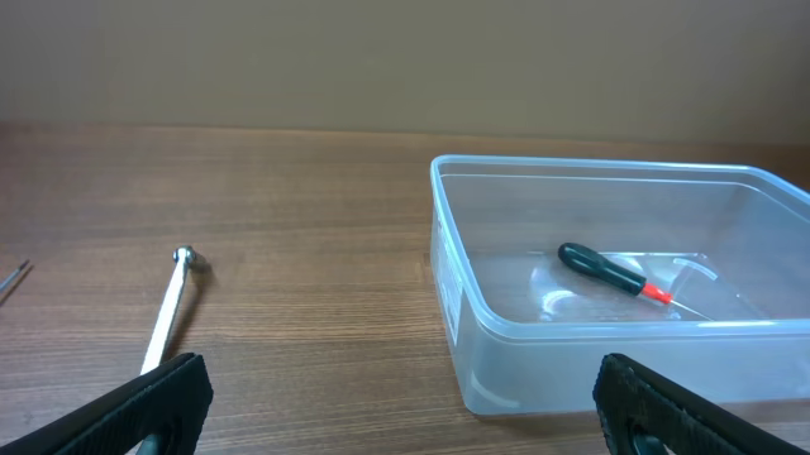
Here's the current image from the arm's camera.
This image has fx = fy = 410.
Identify whether the container located at column 701, row 225 is left or right of the gripper in the image.
Answer:
Confirmed: right.
The screwdriver located at column 580, row 258: nearer than 100 mm to the end effector's fingertips?
Answer:
No
What is the depth value of the container located at column 701, row 225 in millimetres?
Answer:
I'd say 393 mm.
